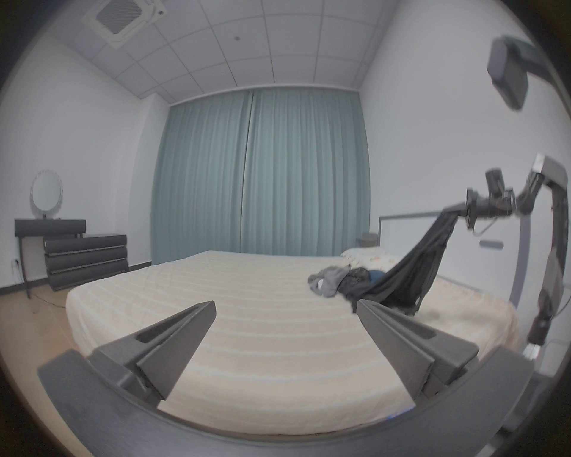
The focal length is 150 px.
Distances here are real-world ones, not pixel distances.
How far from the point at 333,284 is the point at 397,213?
112.2 centimetres

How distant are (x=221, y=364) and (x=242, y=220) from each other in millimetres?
1788

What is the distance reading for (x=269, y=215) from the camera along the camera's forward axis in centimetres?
195.0

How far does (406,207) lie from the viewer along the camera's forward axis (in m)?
1.143

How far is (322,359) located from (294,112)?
2.555 meters

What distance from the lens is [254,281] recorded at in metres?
0.848

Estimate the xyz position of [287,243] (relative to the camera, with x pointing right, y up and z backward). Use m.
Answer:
(0.031, -0.190, -1.946)

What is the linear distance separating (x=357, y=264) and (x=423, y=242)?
2.822 ft

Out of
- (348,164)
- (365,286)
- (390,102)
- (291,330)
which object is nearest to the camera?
(291,330)

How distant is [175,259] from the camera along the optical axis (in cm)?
203.1

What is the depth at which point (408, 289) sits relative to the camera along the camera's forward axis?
42.8 centimetres

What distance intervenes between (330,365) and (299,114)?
2544mm

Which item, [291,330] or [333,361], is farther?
[291,330]

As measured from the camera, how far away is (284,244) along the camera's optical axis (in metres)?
1.948

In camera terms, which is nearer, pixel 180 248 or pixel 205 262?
pixel 205 262

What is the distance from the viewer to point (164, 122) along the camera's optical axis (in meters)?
1.971

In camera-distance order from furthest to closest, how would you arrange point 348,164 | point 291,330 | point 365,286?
point 348,164, point 365,286, point 291,330

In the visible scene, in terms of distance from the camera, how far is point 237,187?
1.960 meters

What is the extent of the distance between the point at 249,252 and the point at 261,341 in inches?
64.55

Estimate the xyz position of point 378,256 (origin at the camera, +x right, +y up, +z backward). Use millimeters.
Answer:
(737, -223, -1089)

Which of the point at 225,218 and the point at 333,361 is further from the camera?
the point at 225,218

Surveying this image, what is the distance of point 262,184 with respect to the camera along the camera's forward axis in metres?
1.945

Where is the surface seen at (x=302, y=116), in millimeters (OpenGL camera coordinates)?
(260, 1599, -1898)
